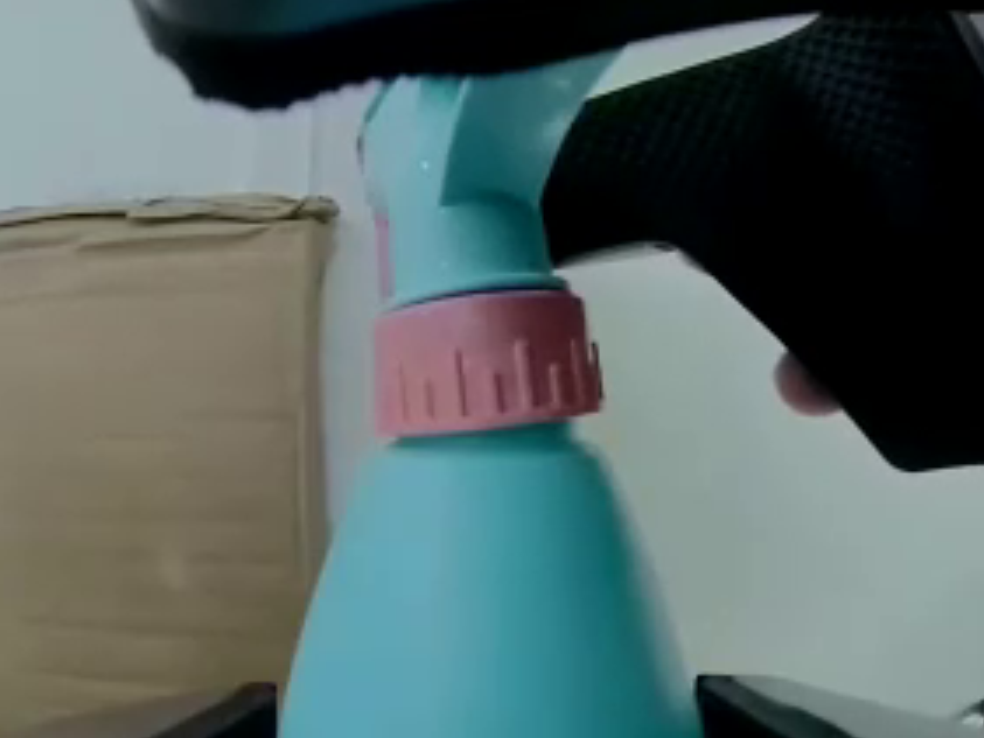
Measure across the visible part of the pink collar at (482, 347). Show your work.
True size ≈ 1.7 cm
Endpoints: (477, 292), (491, 427)
Apparent size = sqrt((491 - 477)^2 + (427 - 292)^2) = 136 px
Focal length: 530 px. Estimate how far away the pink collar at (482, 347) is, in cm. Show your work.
Depth = focal length * true size / apparent size = 530 * 1.7 / 136 = 6.6 cm
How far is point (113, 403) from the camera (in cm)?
15.3
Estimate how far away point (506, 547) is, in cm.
6.0
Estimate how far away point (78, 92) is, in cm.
16.1
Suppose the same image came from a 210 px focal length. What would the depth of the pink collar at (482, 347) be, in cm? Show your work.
Depth = focal length * true size / apparent size = 210 * 1.7 / 136 = 2.6 cm
